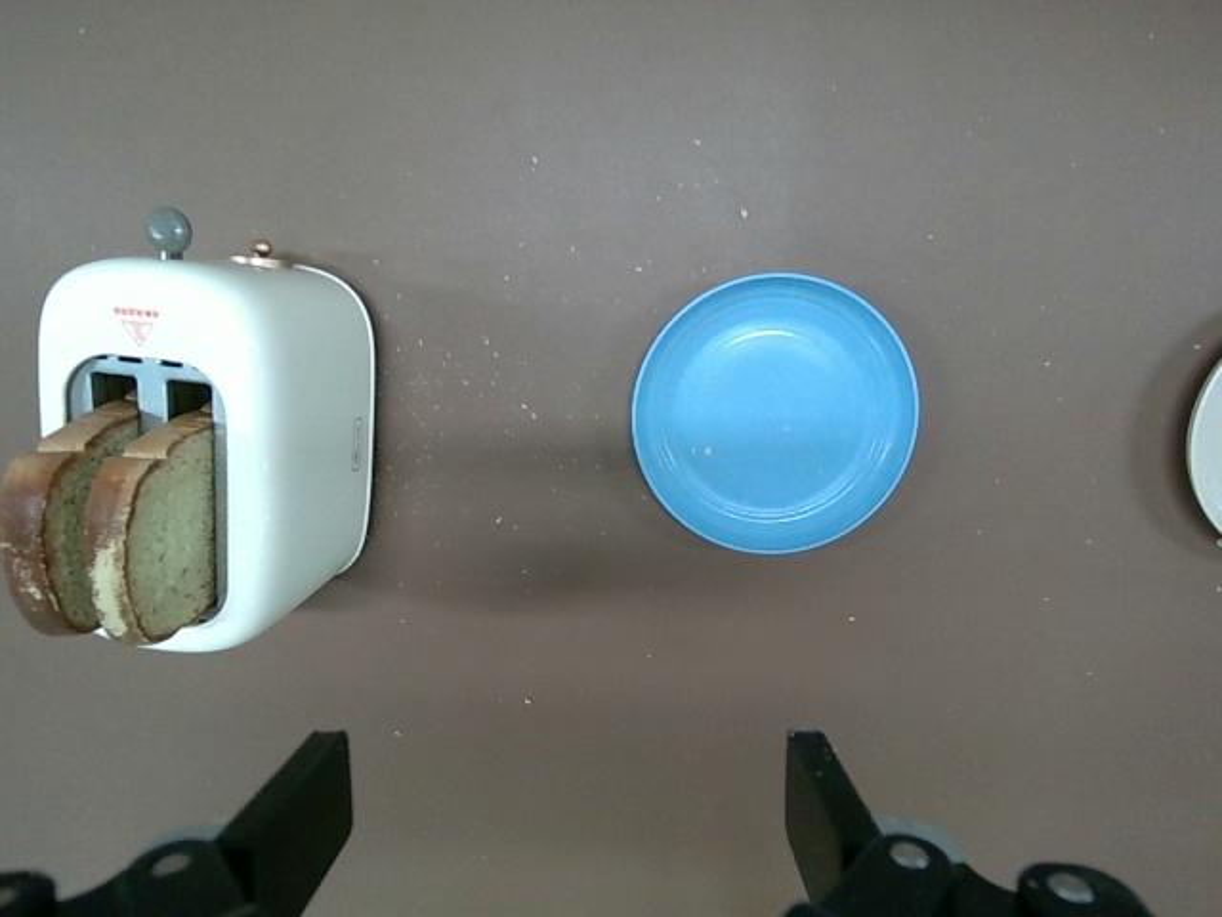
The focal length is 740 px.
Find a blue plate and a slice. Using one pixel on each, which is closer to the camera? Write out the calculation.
Blue plate: pixel (774, 402), depth ≈ 53.1 cm
Slice: pixel (149, 516), depth ≈ 35.1 cm
Compare the depths: 35.1 < 53.1
Closer to the camera: slice
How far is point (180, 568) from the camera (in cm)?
38.2
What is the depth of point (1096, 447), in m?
0.537
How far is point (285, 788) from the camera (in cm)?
12.5
